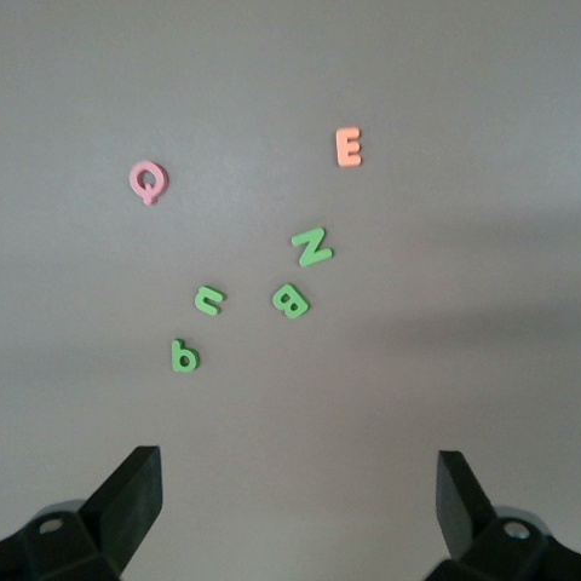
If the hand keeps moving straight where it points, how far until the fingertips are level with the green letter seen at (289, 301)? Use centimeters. The approach-axis offset between the TCP and the green letter seen at (289, 301) is 28.9cm.
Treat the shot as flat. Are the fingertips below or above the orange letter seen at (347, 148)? The fingertips appear below the orange letter seen at (347, 148) in the shot.
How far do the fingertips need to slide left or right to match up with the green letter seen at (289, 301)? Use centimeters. Taken left-right from the claw, the green letter seen at (289, 301) is located 2.8cm left.
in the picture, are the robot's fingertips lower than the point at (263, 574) No.
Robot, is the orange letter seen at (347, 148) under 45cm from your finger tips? Yes
